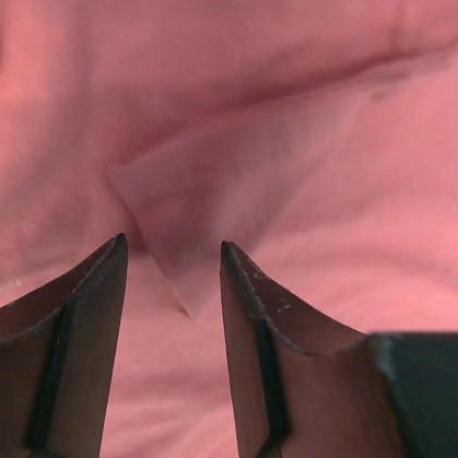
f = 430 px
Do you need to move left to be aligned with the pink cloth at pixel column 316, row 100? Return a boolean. false
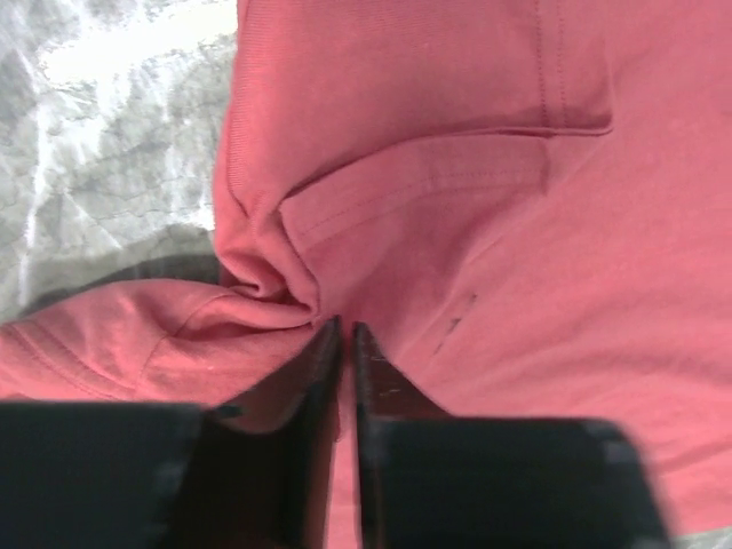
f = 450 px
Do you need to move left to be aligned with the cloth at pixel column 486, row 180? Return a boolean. false
